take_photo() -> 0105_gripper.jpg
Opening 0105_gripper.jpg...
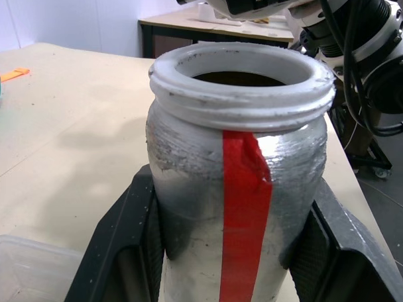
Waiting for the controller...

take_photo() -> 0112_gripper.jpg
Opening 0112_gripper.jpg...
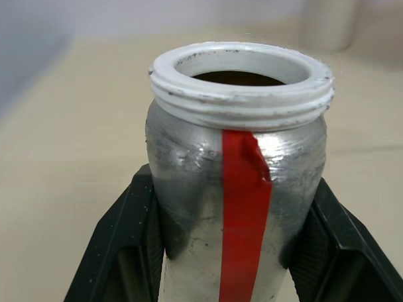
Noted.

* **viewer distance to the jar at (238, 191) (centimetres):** 5
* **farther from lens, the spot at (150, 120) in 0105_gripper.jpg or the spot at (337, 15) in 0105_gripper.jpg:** spot at (337, 15) in 0105_gripper.jpg
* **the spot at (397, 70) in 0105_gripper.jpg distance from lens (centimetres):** 22
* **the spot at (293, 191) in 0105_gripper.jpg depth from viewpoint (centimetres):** 6
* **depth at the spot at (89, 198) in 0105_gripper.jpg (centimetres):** 27
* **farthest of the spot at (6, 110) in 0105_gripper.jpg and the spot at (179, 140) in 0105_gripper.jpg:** spot at (6, 110) in 0105_gripper.jpg
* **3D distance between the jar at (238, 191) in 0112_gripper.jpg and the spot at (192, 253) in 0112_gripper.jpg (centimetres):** 2
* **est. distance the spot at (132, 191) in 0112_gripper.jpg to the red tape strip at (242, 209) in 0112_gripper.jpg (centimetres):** 3
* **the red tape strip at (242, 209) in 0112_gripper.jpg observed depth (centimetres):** 6
